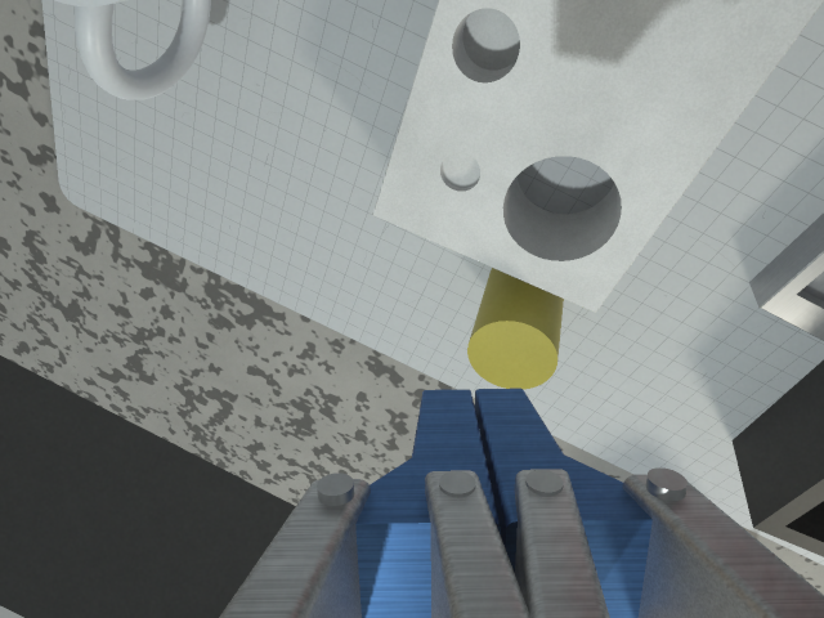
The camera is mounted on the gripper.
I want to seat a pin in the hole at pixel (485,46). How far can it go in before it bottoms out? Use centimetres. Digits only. 2
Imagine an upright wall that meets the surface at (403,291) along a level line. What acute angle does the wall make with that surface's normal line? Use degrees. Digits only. 0
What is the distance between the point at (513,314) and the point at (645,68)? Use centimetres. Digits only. 10
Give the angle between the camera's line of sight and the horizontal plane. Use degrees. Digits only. 50
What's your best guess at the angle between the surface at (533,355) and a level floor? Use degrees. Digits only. 0
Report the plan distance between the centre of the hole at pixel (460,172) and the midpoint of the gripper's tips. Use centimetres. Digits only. 3
